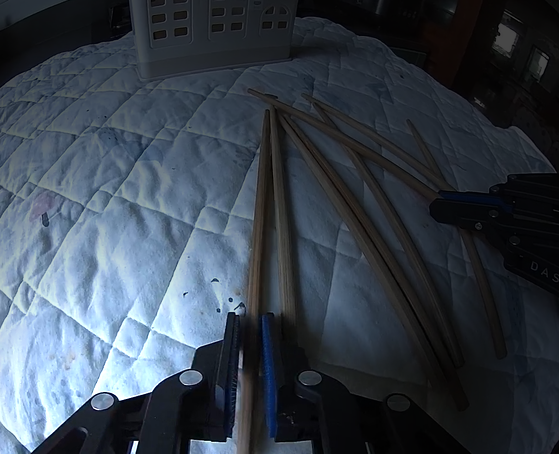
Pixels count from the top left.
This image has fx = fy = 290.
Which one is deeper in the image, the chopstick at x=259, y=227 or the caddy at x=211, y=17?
The caddy is deeper.
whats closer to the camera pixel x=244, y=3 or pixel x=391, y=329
That would be pixel x=391, y=329.
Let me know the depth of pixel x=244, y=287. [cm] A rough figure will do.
The depth is 14 centimeters.
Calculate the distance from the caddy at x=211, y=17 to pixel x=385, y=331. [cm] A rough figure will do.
Approximately 32 centimeters.
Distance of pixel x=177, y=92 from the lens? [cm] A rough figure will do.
Approximately 25 centimeters.
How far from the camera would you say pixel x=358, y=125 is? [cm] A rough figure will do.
Somewhere near 24 centimeters.
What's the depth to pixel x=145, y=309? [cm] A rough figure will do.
The depth is 12 centimeters.
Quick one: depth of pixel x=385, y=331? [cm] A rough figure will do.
It's about 13 centimeters away.
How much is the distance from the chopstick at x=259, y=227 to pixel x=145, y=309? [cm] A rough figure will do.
7 centimeters
